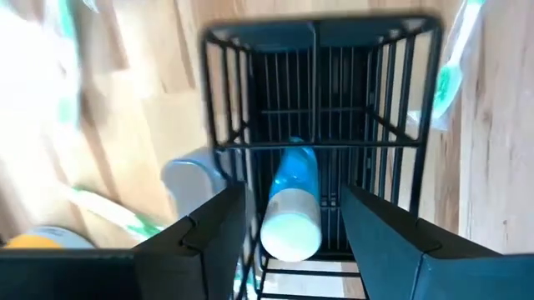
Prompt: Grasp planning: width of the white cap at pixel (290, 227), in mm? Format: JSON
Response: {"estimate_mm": 21}

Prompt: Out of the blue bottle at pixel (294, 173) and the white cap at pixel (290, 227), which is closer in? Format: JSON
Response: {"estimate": "white cap"}

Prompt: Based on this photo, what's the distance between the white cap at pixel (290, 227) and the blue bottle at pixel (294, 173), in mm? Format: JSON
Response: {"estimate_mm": 34}

